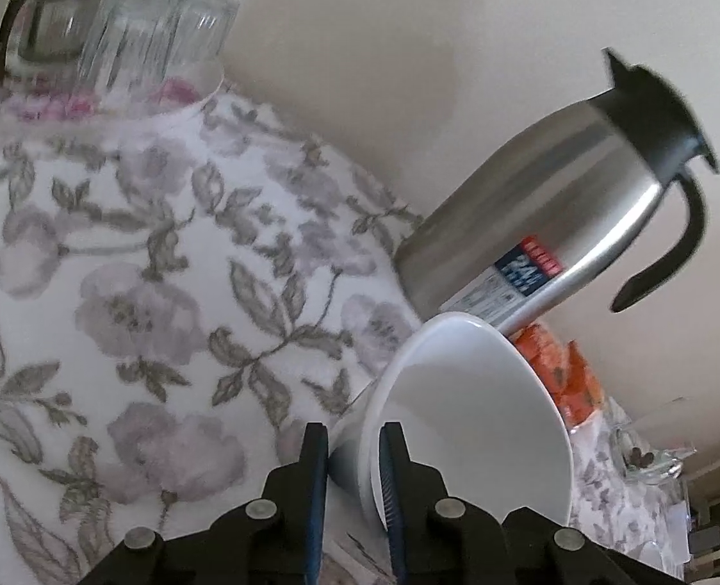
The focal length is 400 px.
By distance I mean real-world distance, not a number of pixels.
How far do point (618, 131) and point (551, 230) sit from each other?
87 mm

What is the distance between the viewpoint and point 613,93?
8.18 inches

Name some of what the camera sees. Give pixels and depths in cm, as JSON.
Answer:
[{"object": "steel jug", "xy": [543, 233], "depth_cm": 24.3}, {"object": "round tray", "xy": [95, 105], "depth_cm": 23.5}, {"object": "white bowl", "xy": [466, 406], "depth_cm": 17.3}]

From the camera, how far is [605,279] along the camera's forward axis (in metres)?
0.427

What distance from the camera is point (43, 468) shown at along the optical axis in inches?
4.55

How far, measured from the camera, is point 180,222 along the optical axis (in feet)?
0.774

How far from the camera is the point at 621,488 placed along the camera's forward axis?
37.5 centimetres

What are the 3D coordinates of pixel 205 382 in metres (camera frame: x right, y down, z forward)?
(-0.080, 0.045, 0.187)

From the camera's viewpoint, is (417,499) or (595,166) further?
(595,166)

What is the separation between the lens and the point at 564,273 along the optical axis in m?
0.253

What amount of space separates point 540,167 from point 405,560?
9.69 inches

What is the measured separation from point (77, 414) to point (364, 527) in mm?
140

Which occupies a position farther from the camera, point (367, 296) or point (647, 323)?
point (647, 323)

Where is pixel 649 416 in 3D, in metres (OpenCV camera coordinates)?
(0.380, 0.148, 0.392)

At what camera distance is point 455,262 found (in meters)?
0.286

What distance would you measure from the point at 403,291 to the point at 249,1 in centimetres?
35.3

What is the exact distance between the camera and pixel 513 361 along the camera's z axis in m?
0.159

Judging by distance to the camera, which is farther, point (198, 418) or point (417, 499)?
point (198, 418)
